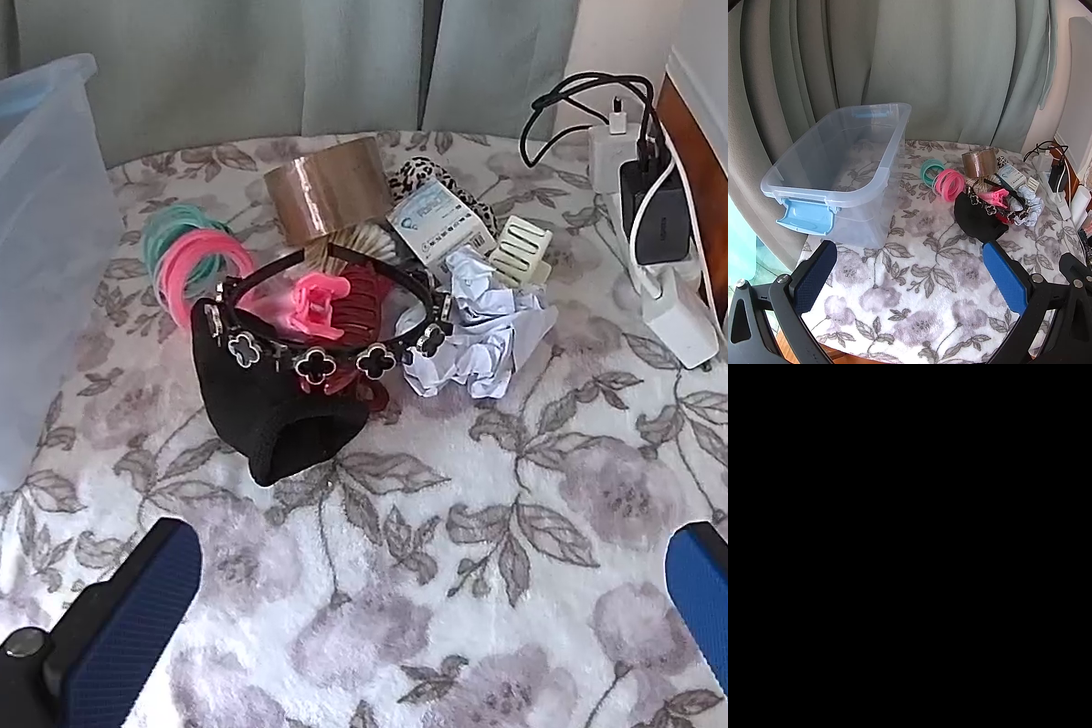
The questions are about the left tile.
Seen from the camera, the surface at (x=98, y=626) lies at a depth of 74 mm.
From where the picture was taken, the floral cloth located at (x=419, y=628) is about 247 mm away.
The floral cloth located at (x=419, y=628) and the surface at (x=621, y=490) are 132 mm apart.
From the look of it, the surface at (x=618, y=14) is 387 mm from the camera.
The surface at (x=648, y=33) is at a depth of 392 mm.
The distance separating the surface at (x=307, y=332) and the surface at (x=648, y=33) is roughly 409 mm.
The camera sees the surface at (x=307, y=332) at a depth of 279 mm.
In the real scene, the surface at (x=649, y=129) and the surface at (x=98, y=626) are separated by 374 mm, point to point.
